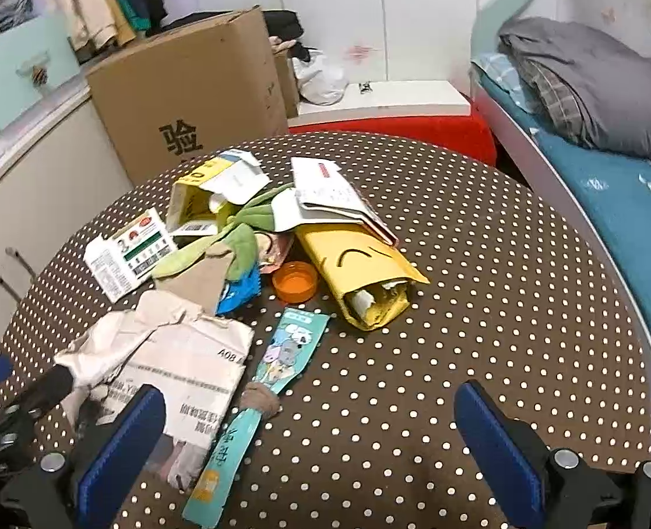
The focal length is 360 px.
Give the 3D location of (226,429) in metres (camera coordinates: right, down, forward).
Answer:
(-0.051, 0.086, 0.168)

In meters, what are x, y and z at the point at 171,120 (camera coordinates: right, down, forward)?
(-0.393, -0.378, 0.820)

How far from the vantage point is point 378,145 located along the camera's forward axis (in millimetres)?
379

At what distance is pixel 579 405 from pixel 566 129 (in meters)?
1.009

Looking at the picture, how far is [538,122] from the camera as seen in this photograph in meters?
0.961

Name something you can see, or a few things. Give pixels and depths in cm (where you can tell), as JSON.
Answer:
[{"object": "orange cap", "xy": [295, 282], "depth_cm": 24.5}, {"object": "red bench", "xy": [396, 129]}, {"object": "grey quilt", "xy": [611, 83]}, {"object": "teal wrapper", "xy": [238, 441], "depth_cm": 15.7}]

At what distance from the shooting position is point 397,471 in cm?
15.9

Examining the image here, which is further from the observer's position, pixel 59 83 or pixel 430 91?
pixel 430 91

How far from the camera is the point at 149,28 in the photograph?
0.876 m

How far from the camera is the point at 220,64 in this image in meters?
0.716

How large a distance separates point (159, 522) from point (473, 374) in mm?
200

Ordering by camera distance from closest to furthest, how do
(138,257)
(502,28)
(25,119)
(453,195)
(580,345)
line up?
(580,345), (138,257), (453,195), (25,119), (502,28)

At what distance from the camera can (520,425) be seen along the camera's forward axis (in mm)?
81

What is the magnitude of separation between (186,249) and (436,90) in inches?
53.11

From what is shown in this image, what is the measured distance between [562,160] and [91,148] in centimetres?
128.8

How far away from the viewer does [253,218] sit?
0.269 m

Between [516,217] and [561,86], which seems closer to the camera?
[516,217]

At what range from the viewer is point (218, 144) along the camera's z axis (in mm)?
884
